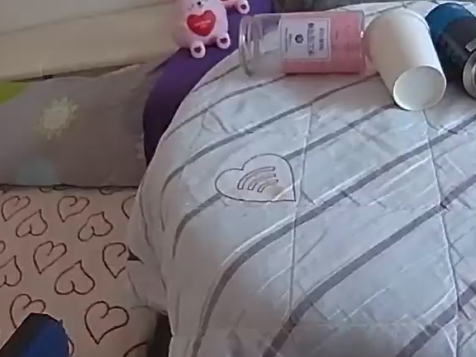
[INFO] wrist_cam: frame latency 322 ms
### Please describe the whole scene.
A pale grey quilt with darker diagonal stripes and a heart outline covers a raised surface, with a jar, a white cup and a dark blue can-like object along its far edge. A small pink toy with a red heart sits near the jar. To the left are a grey patterned cushion and a pale fabric printed with heart outlines.

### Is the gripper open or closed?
It isn't possible to tell, because only a dark blue and black piece that may be part of the gripper shows at the bottom left corner.

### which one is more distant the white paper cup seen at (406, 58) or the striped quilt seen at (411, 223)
Of the two, the white paper cup seen at (406, 58) and the striped quilt seen at (411, 223), the farther is the white paper cup.

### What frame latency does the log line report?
322 ms

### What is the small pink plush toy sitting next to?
A clear jar lying on its side

